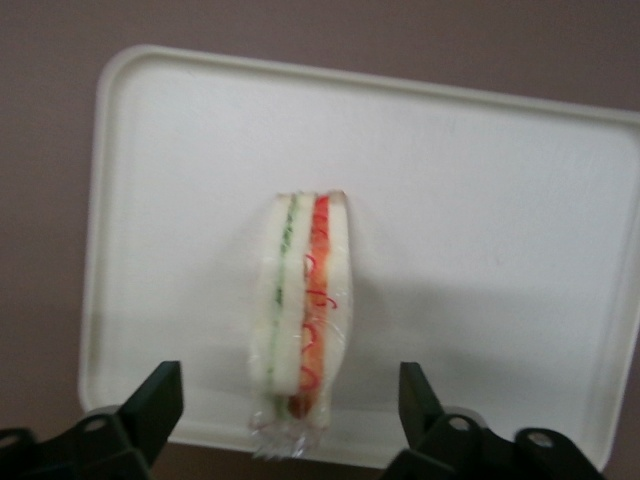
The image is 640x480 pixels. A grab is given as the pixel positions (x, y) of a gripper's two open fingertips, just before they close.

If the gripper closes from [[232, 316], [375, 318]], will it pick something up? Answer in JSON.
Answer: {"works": true}

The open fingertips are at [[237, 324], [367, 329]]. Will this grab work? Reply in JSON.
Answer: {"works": true}

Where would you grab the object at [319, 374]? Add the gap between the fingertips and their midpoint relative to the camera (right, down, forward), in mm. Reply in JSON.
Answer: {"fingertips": [[239, 314], [366, 328]], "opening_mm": 75, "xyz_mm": [-12, 45, 227]}

